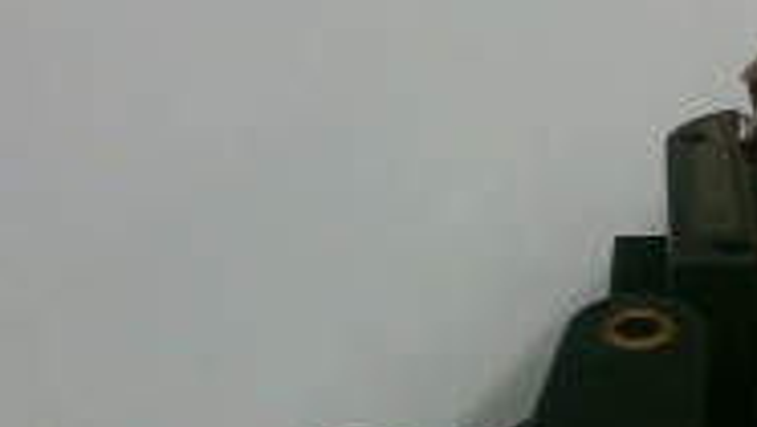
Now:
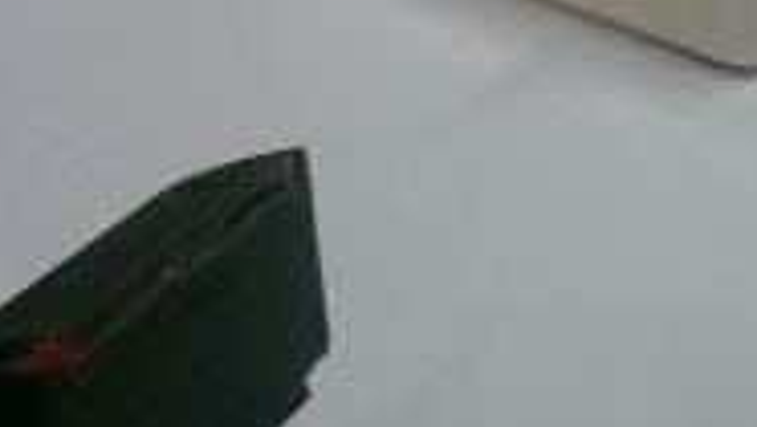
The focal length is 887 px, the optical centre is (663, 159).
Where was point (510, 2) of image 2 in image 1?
out of view
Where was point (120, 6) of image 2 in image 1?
out of view
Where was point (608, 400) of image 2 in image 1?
out of view
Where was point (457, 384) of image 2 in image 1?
out of view
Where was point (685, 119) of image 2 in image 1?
out of view
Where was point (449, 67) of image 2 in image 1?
out of view
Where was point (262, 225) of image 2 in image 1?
on the gripper
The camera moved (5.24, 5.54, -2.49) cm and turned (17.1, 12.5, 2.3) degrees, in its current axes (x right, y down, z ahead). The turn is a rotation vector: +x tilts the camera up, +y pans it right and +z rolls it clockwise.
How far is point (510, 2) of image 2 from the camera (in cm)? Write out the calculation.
In image 1: out of view, so can't triangulate
Estimated depth ~ 38.0 cm
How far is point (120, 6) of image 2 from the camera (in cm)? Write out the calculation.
In image 1: out of view, so can't triangulate
Estimated depth ~ 34.7 cm
